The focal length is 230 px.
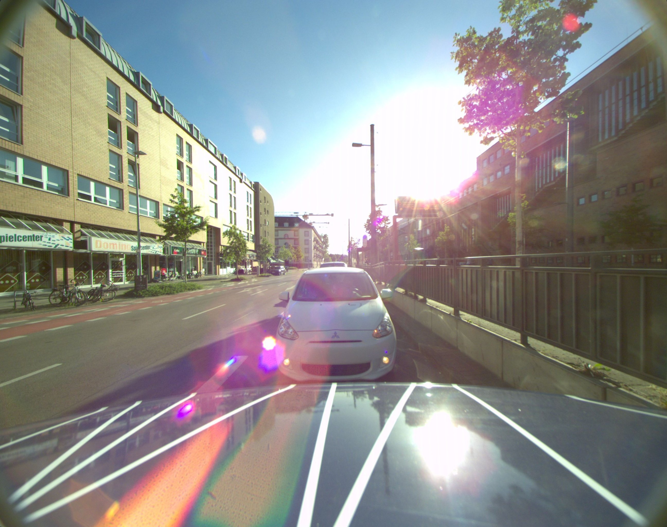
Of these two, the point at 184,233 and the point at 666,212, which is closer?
the point at 184,233

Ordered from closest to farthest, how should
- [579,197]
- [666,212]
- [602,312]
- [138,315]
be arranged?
1. [602,312]
2. [138,315]
3. [666,212]
4. [579,197]

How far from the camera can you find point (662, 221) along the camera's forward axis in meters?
17.9

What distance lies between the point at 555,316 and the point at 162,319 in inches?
389

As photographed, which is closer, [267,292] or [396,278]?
[396,278]

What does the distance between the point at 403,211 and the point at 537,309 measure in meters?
6.73

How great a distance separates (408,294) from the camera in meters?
6.34

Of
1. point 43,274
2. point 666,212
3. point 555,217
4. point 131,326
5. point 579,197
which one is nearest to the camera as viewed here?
point 131,326

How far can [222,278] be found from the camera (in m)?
29.8

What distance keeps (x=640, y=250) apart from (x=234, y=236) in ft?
130

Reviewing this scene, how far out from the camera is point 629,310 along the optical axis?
1580mm

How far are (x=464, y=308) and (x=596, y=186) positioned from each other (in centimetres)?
3359

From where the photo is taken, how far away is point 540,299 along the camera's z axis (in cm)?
231

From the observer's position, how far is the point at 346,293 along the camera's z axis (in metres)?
4.60

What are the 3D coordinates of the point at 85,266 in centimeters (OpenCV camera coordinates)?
(-1827, 4, 1714)

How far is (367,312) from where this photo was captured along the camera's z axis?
135 inches

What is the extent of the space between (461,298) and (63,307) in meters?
16.5

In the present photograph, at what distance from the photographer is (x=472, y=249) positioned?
130 feet

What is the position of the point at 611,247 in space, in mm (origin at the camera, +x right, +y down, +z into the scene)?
(24835, -1695, 21052)

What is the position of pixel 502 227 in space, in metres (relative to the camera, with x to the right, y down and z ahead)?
(29.80, -6.89, 41.59)

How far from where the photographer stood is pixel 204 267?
110 feet

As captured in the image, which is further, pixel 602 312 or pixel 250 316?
pixel 250 316

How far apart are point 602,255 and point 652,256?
3656 mm
